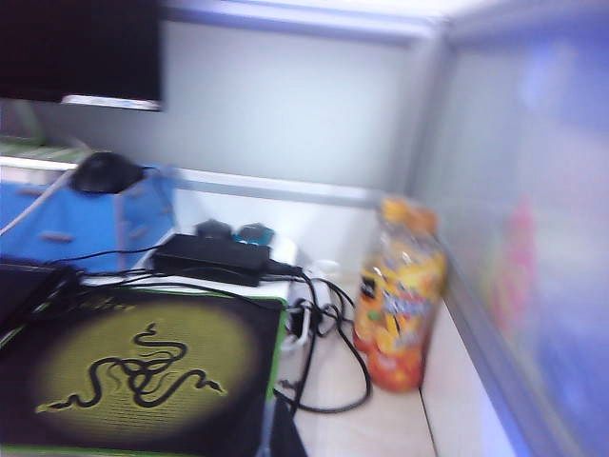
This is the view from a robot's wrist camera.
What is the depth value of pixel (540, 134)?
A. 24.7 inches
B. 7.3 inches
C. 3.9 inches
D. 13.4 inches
D. 13.4 inches

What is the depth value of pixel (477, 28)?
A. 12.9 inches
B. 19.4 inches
B. 19.4 inches

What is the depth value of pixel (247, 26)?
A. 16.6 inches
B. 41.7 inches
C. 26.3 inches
C. 26.3 inches

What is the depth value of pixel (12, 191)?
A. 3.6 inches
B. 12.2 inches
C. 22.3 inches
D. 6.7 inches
C. 22.3 inches

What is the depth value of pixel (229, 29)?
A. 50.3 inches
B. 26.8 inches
B. 26.8 inches

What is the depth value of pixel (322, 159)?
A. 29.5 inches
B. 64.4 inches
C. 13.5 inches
A. 29.5 inches

